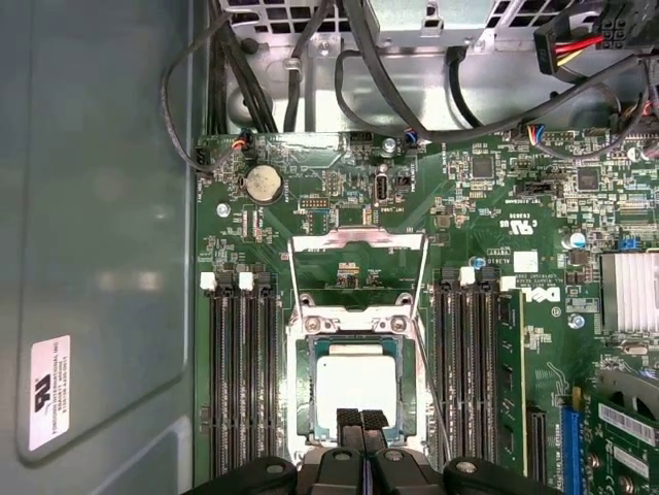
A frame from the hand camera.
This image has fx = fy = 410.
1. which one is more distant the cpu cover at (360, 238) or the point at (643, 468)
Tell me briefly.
The cpu cover at (360, 238) is further.
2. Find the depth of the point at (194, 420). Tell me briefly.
I'd estimate 9.0 in.
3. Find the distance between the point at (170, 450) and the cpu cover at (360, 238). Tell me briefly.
My estimate is 5.9 in.
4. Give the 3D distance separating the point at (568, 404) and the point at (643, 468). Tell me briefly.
Around 2.2 in, point to point.
